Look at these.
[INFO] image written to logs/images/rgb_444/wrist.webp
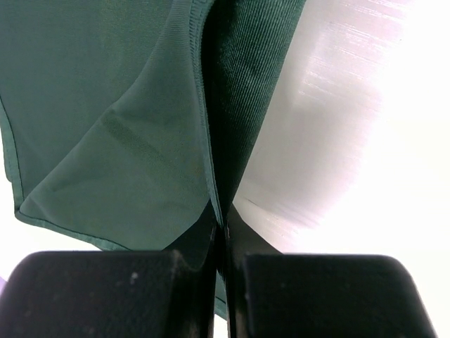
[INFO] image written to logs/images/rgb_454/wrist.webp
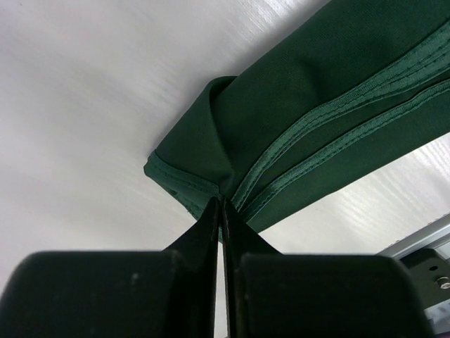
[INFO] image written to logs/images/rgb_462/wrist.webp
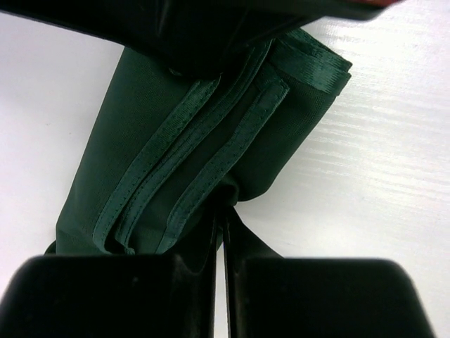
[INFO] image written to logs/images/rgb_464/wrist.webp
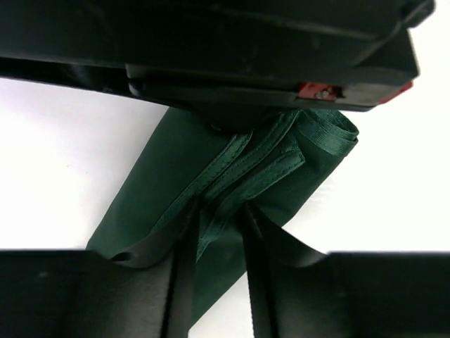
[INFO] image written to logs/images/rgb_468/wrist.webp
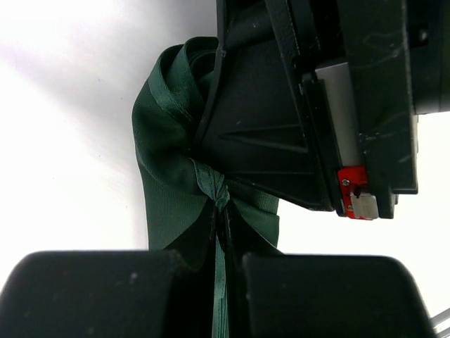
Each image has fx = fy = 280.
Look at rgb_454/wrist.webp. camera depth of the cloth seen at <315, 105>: 0.137m
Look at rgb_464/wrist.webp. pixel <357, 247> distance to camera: 0.165m
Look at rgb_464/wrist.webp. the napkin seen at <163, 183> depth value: 0.146m
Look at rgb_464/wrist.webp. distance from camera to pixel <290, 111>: 0.113m
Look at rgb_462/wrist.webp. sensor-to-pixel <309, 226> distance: 0.149m
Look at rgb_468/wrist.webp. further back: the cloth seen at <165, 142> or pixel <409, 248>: pixel <409, 248>
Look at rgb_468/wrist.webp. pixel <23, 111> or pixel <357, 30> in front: pixel <357, 30>
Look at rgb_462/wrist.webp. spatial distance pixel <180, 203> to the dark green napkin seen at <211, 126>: 0.035m
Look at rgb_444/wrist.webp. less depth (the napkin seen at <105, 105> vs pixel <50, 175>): the napkin seen at <105, 105>
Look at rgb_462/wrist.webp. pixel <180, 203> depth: 0.118m
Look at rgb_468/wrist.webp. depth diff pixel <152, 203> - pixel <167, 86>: 0.036m
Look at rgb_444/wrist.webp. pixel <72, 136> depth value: 0.190m
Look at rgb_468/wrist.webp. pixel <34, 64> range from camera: 0.139m
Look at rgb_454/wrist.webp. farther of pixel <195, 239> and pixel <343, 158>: pixel <343, 158>
